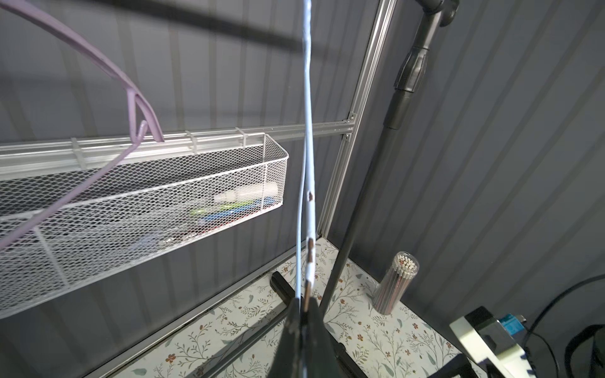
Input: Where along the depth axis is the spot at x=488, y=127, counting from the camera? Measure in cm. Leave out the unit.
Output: 49.9
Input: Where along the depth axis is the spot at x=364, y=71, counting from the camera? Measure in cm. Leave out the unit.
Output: 64.5
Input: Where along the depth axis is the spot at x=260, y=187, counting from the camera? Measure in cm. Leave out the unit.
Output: 43.6
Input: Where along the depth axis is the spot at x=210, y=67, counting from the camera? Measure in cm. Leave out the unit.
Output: 35.4
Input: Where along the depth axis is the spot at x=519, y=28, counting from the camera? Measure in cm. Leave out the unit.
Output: 43.3
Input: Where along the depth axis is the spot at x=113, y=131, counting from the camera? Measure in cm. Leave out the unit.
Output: 30.4
